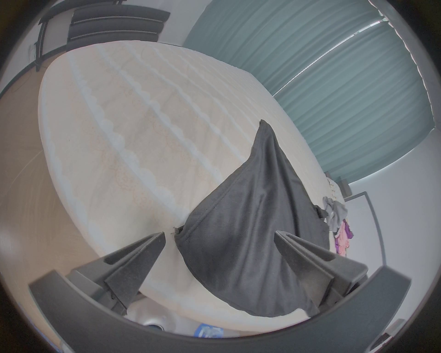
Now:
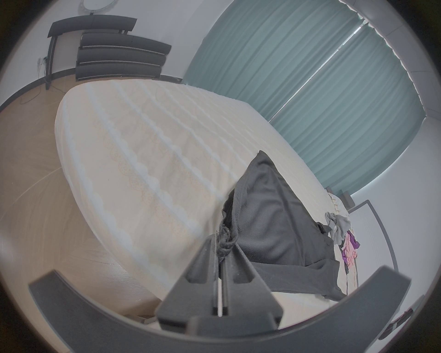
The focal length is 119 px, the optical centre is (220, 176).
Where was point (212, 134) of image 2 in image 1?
[203, 94]
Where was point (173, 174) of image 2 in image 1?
[145, 131]
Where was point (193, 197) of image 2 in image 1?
[167, 160]
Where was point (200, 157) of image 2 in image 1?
[184, 114]
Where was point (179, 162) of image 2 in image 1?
[154, 118]
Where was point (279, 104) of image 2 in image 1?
[285, 79]
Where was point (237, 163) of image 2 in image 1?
[231, 128]
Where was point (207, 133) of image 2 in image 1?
[196, 92]
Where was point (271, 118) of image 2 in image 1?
[275, 92]
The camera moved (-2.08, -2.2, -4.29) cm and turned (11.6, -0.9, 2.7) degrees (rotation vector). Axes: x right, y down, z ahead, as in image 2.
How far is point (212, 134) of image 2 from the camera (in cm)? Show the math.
In image 1: (203, 94)
Lens distortion: too large to triangulate
Depth by eye: about 32.1 cm
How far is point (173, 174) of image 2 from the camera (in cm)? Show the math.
In image 1: (145, 131)
Lens distortion: too large to triangulate
Depth by eye: about 18.5 cm
